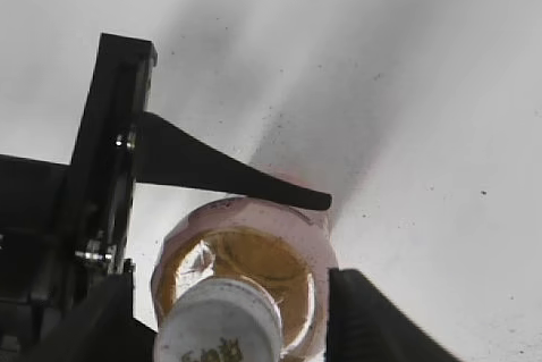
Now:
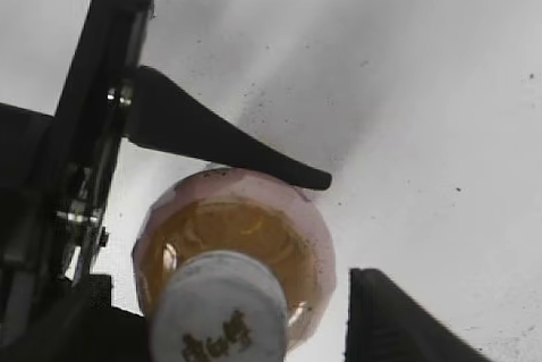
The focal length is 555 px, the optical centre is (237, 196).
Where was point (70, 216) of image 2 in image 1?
[87, 254]
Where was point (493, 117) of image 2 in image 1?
[512, 118]
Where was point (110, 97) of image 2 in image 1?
[118, 143]
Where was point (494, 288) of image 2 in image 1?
[531, 289]
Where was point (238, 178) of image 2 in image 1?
[240, 209]
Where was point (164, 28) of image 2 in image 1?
[182, 63]
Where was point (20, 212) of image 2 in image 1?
[42, 255]
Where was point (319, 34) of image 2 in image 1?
[329, 54]
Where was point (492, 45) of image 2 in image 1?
[504, 48]
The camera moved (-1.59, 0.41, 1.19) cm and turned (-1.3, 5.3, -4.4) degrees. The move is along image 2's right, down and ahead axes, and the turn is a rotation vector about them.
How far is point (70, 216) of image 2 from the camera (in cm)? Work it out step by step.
In image 1: (87, 254)
Lens distortion: small
Corrected for the turn = (87, 254) rotated by (1.3, -5.3, 4.4) degrees = (27, 229)
Disparity in x = 27 - 70 = -43 px
Pixels from centre = 27 - 237 = -210 px
Depth = (focal length * move right - pixels from centre * move ahead) / disparity = (555 * (-1.59) - (-210) * 1.19) / (-43) = (-882.45 - (-249.9)) / (-43) = -632.55 / (-43) = 14.7 cm
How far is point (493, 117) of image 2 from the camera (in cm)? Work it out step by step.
In image 1: (512, 118)
Lens distortion: small
Corrected for the turn = (512, 118) rotated by (1.3, -5.3, 4.4) degrees = (457, 127)
Disparity in x = 457 - 493 = -36 px
Pixels from centre = 457 - 237 = 220 px
Depth = (focal length * move right - pixels from centre * move ahead) / disparity = (555 * (-1.59) - 220 * 1.19) / (-36) = (-882.45 - 261.8) / (-36) = -1144.25 / (-36) = 31.8 cm
